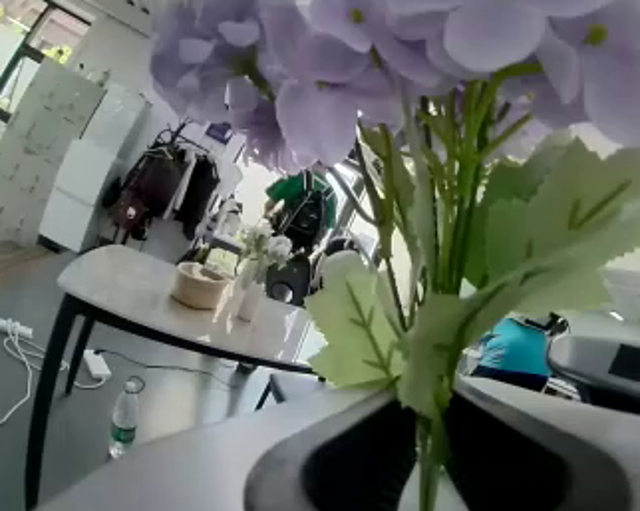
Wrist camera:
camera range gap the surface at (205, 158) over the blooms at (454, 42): 2.730 meters
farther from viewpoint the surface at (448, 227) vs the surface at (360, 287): The surface at (360, 287)
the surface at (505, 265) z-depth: 0.078 meters
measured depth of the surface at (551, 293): 0.071 meters
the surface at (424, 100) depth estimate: 0.080 meters
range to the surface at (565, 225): 0.065 meters
